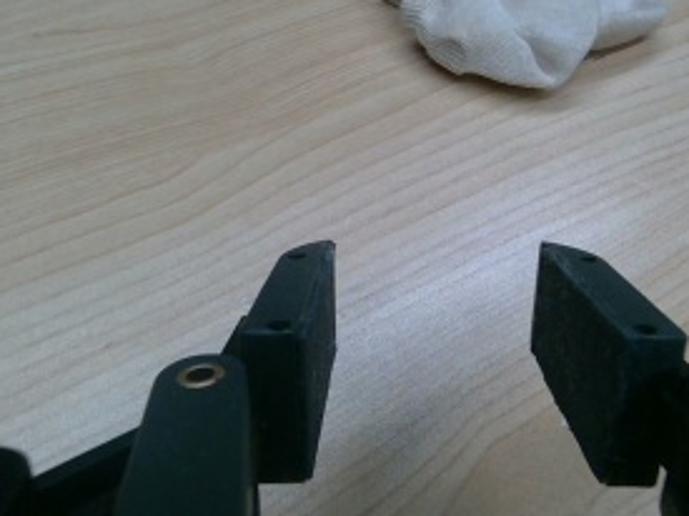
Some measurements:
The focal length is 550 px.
the surface at x=587, y=216 depth: 162 mm
the surface at x=171, y=93 distance from viewpoint: 199 mm
camera distance the surface at x=364, y=306 minus the surface at x=562, y=266: 61 mm
farther from viewpoint the surface at x=590, y=344 vs the surface at x=672, y=231: The surface at x=672, y=231
the surface at x=590, y=344 to the surface at x=562, y=266 straight line: 15 mm
the surface at x=341, y=234 distance from viewpoint: 162 mm
the surface at x=364, y=306 to the surface at x=341, y=234 straight line: 25 mm
